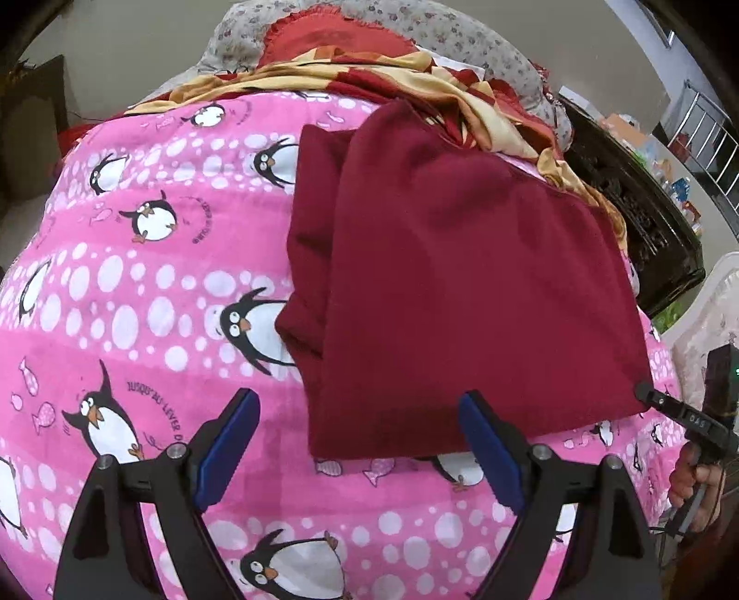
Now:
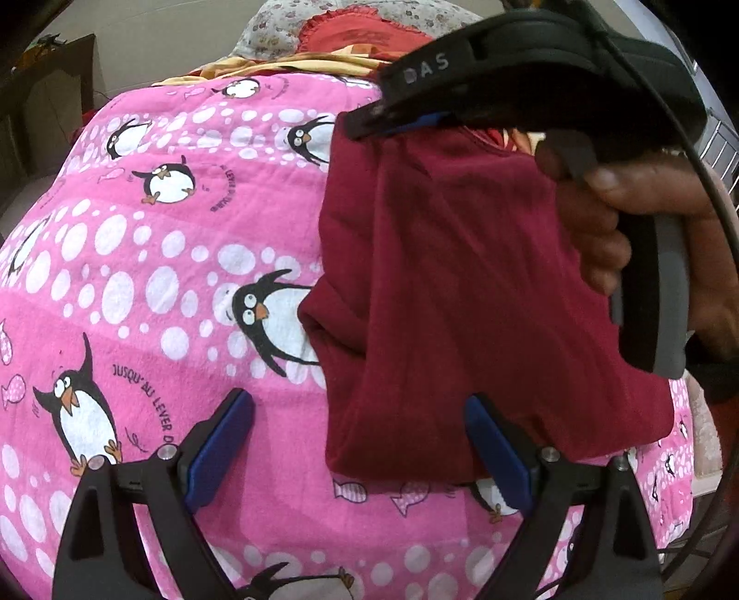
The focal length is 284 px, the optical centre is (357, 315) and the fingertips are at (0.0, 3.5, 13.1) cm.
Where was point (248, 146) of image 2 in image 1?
[219, 175]
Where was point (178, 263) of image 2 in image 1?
[172, 292]
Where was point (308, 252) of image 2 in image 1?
[280, 270]
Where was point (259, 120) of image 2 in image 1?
[227, 148]
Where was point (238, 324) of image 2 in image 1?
[226, 337]
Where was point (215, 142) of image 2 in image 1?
[190, 174]
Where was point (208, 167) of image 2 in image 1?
[185, 201]
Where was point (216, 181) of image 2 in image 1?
[195, 213]
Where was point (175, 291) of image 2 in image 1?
[172, 316]
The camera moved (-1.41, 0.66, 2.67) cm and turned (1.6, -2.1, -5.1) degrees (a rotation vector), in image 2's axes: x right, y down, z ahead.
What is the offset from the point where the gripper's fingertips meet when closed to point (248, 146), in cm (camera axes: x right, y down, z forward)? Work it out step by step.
Match in image 1: (219, 175)
Lens distortion: too large to triangulate
Depth ≈ 16.9 cm
Right of the camera ≈ -7.9 cm
Down from the camera ≈ -12.4 cm
Offset = (right, down, depth) - fingertips = (-7.9, -12.4, 16.9) - (0.0, 3.5, 13.1) = (-7.9, -15.9, 3.8) cm
Would the fingertips close on that exact spot? no
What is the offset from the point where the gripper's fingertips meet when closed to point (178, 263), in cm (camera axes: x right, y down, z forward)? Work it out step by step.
Match in image 1: (172, 292)
Lens distortion: large, but it mostly cancels out here
Without the rotation = (172, 292) rotated by (-1.6, 2.1, 5.1) degrees = (189, 285)
Parallax in y = 285 - 263 = 22 px
Pixels from centre = 285 - 315 = -30 px
Depth = (focal length * move down - pixels from centre * move ahead) / parallax = (284 * 0.66 - (-30) * 2.67) / 22 = (187.44 - (-80.1)) / 22 = 267.54 / 22 = 12.2 cm
Right of the camera ≈ -9.1 cm
Down from the camera ≈ -2.7 cm
Offset = (right, down, depth) - fingertips = (-9.1, -2.7, 12.2) - (0.0, 3.5, 13.1) = (-9.1, -6.2, -0.9) cm
Would the fingertips close on that exact spot? no
